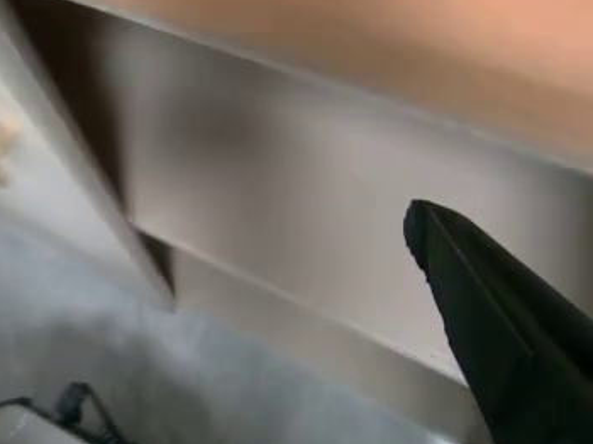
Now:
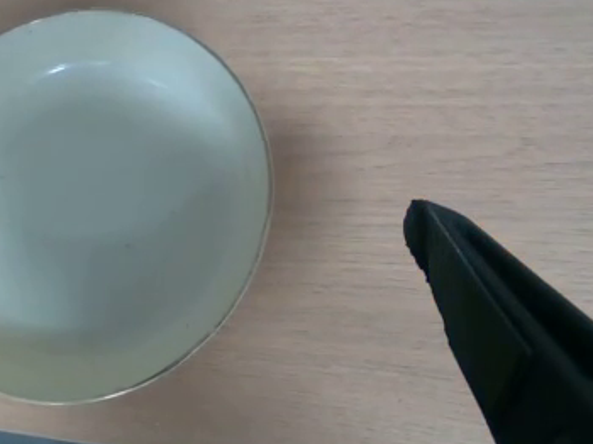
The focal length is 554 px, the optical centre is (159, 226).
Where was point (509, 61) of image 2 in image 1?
out of view
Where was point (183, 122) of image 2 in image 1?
out of view
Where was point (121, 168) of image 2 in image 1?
out of view
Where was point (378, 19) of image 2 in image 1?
out of view
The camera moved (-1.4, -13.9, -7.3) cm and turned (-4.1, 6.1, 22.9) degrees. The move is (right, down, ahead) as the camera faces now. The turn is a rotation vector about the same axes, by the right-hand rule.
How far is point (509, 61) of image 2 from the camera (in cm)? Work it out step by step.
Same point in image 1: out of view, so can't triangulate
Estimated depth ≈ 21.9 cm
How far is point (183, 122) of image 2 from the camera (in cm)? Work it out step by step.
Same point in image 1: out of view, so can't triangulate
Estimated depth ≈ 23.9 cm
